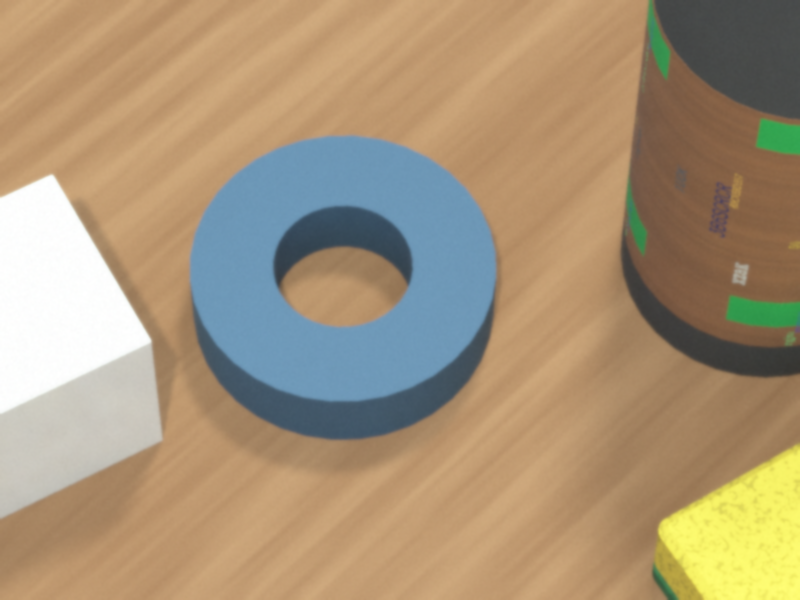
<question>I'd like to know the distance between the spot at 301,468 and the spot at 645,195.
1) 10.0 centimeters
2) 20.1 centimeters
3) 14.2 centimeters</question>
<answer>1)</answer>
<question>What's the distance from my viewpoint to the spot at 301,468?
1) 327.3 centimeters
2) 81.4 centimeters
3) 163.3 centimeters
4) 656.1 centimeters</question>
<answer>2)</answer>
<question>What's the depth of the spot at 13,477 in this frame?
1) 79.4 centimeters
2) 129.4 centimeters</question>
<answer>1)</answer>
